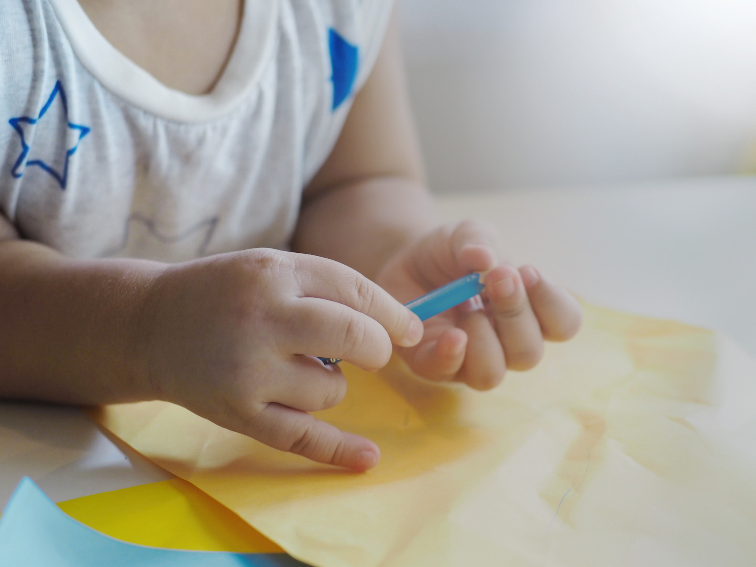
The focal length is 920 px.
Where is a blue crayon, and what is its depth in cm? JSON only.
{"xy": [438, 301], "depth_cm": 30.0}
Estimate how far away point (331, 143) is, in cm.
42.6
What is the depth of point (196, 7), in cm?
34.2
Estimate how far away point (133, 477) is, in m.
0.27
